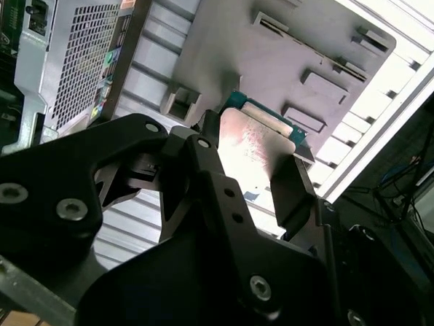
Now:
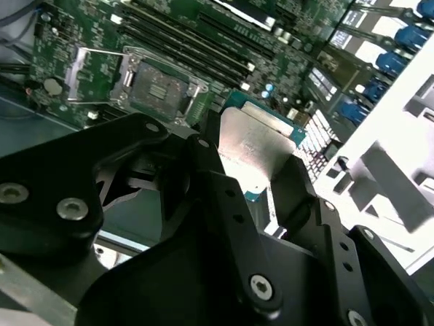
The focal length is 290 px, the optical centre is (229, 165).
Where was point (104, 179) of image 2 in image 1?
on the gripper
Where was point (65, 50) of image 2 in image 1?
out of view
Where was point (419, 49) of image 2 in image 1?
out of view
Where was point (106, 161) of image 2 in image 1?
on the gripper
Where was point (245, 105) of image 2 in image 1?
moved
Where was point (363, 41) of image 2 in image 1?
out of view
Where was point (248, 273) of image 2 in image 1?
on the gripper
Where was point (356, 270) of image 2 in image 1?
on the gripper
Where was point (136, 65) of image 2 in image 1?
out of view
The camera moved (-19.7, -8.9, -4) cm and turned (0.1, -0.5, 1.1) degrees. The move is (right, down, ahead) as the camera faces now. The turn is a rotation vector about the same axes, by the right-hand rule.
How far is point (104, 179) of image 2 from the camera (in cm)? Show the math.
Match in image 1: it moves with the camera, so can't triangulate
Depth ≈ 9.1 cm
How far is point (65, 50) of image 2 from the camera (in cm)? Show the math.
Match in image 1: out of view, so can't triangulate
Depth ≈ 32.1 cm
